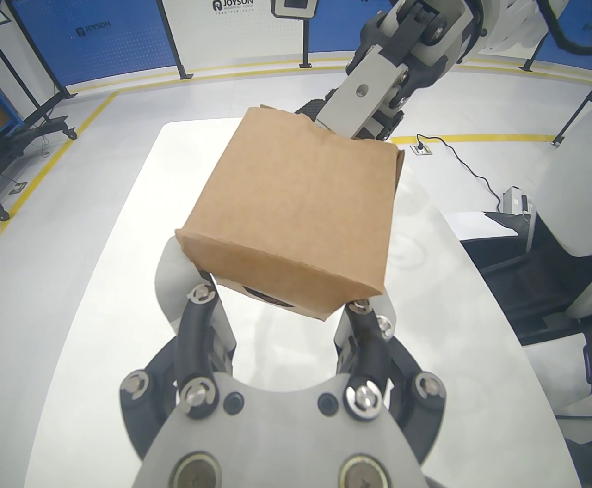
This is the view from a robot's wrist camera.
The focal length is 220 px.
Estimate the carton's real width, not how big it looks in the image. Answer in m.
0.076

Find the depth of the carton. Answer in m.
0.089

